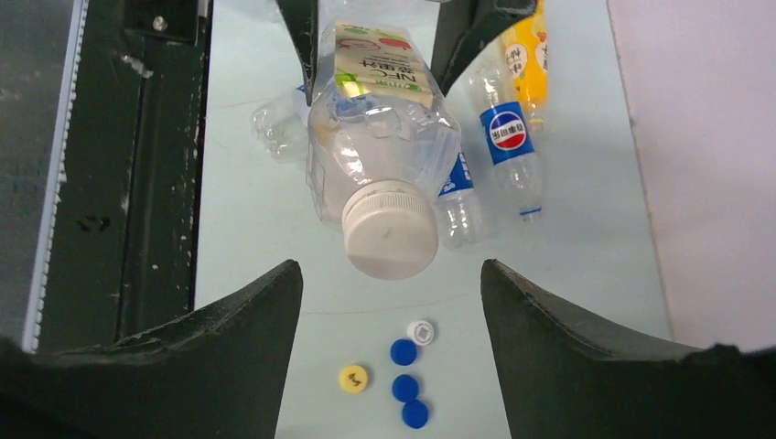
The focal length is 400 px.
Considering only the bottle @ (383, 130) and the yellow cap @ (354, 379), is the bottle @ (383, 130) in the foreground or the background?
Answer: The foreground.
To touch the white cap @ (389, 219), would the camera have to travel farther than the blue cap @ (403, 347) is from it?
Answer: No.
